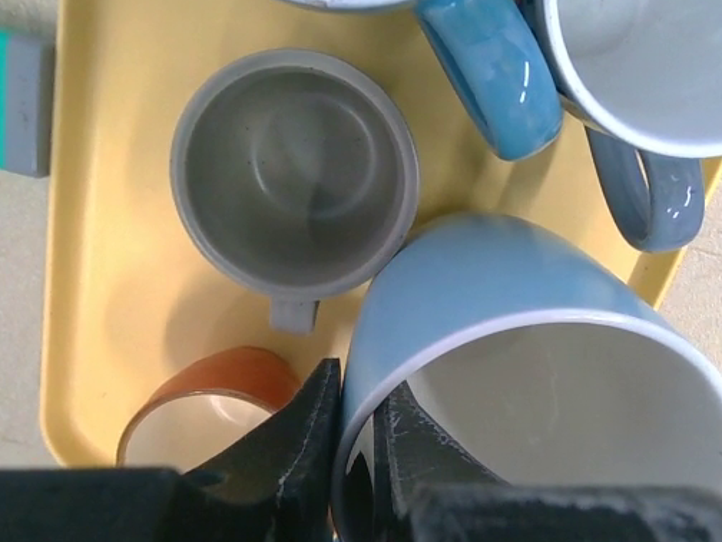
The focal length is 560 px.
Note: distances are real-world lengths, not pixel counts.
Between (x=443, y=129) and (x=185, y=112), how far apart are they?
0.290 ft

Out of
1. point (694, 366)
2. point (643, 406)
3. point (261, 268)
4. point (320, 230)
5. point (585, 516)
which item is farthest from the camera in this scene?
point (320, 230)

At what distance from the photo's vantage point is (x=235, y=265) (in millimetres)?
159

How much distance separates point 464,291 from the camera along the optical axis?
112mm

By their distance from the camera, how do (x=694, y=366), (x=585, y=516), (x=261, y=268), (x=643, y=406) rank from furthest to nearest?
(x=261, y=268)
(x=643, y=406)
(x=694, y=366)
(x=585, y=516)

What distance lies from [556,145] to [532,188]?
17 mm

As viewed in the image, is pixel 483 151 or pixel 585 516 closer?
pixel 585 516

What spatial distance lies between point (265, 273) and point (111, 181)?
0.269ft

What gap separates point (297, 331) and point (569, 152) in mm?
114

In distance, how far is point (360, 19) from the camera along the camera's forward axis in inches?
7.21

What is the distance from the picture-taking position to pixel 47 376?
0.23m

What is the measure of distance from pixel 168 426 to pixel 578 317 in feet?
0.45

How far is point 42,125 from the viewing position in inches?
7.24

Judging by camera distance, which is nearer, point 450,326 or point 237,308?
point 450,326

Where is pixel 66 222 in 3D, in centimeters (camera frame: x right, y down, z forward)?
(-10.6, -1.7, 20.6)

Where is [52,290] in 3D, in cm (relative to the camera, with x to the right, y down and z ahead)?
(-11.5, 0.7, 21.2)

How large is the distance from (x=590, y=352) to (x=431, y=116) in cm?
9.4

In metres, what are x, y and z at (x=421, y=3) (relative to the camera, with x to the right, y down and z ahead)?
(0.012, -0.051, 0.106)

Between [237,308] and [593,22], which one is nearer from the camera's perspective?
[593,22]

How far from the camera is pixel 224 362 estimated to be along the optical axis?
0.20 meters

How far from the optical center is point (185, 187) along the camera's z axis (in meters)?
0.15

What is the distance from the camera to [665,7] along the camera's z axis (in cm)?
16.0

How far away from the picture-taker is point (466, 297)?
10.9cm
